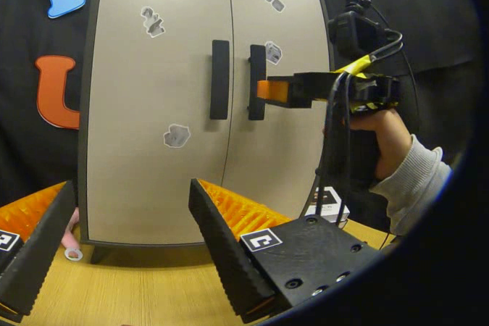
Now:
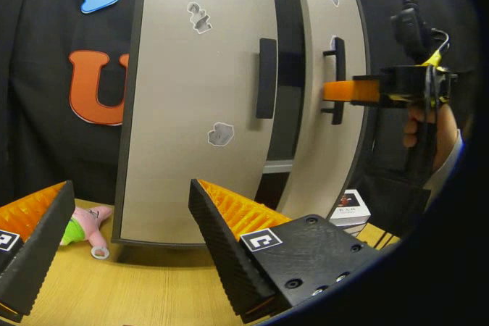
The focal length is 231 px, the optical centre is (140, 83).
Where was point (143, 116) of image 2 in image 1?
[98, 119]
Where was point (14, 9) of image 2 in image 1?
out of view
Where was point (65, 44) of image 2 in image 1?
[32, 49]
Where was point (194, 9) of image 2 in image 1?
[148, 13]
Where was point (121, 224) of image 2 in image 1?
[87, 225]
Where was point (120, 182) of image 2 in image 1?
[81, 185]
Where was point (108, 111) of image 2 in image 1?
[74, 116]
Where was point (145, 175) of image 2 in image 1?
[104, 177]
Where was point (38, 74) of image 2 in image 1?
[6, 80]
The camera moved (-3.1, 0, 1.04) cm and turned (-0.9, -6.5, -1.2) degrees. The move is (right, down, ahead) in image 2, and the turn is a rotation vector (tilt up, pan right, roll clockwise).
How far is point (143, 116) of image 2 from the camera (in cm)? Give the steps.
Match in image 1: (98, 119)
Lens distortion: too large to triangulate
Estimated depth ≈ 36.4 cm
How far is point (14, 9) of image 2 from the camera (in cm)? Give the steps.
Match in image 1: out of view, so can't triangulate
Estimated depth ≈ 72.0 cm
